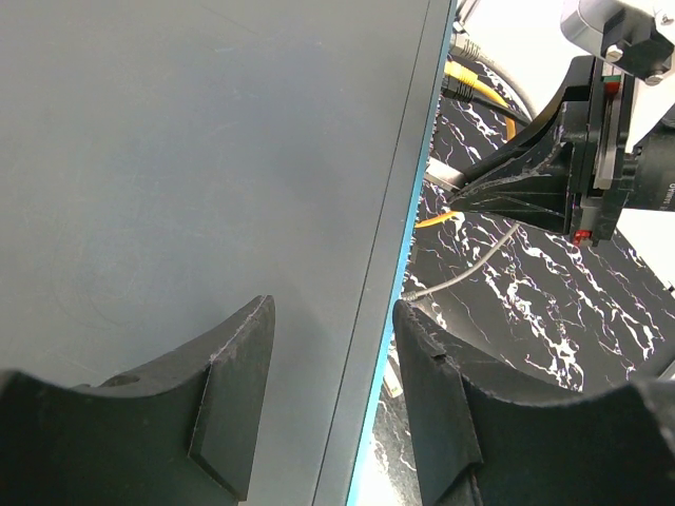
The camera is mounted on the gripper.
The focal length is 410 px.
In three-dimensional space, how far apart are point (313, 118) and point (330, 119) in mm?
~10 mm.
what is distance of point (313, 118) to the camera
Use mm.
~249 mm.
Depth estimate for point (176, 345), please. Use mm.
~196 mm.
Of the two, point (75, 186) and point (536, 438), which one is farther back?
Point (75, 186).
